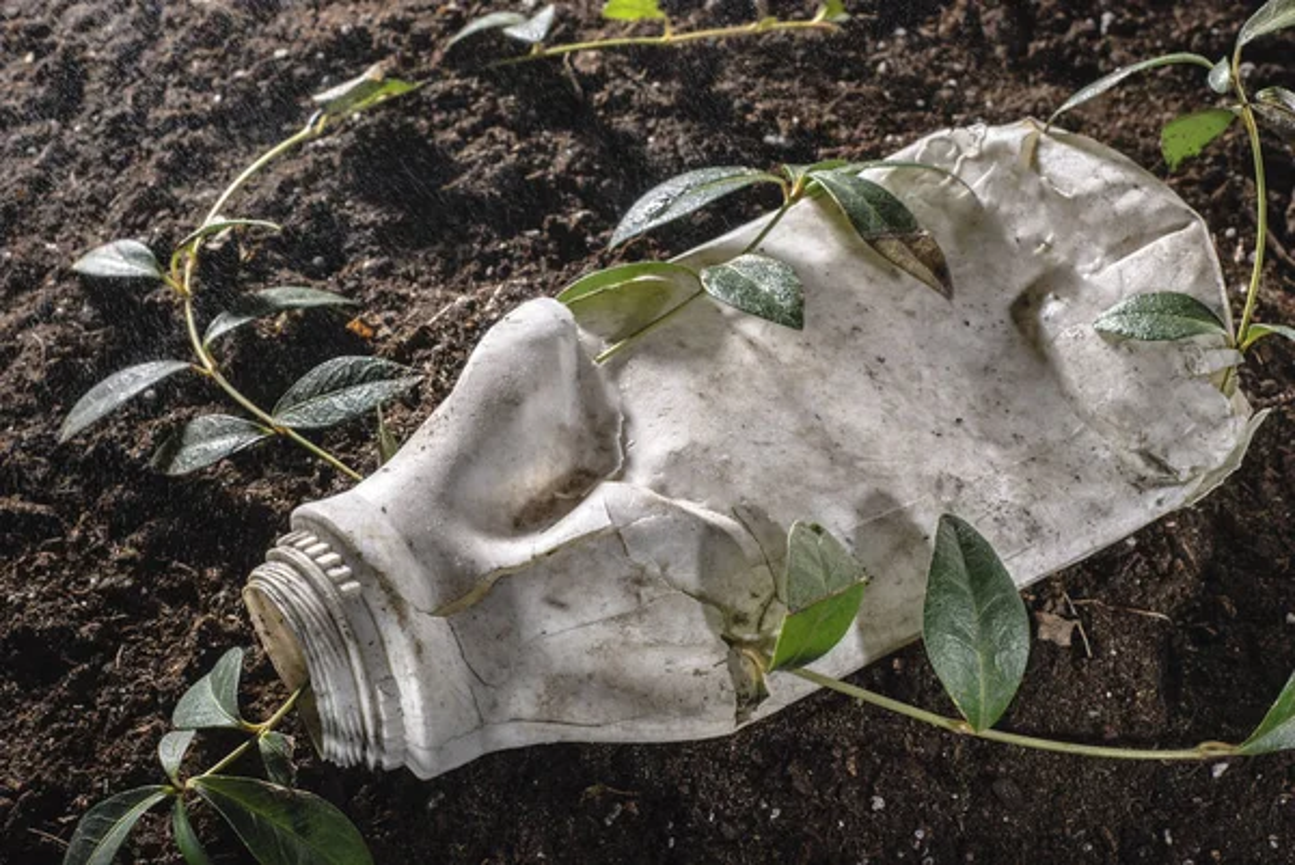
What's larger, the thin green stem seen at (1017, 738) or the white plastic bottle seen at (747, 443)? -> The white plastic bottle.
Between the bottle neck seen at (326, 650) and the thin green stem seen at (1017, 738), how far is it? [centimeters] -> Around 13.0 cm.
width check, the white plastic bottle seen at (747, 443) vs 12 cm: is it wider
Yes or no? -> No.
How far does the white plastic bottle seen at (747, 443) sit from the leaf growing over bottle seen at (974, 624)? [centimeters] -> Around 5.4 cm.
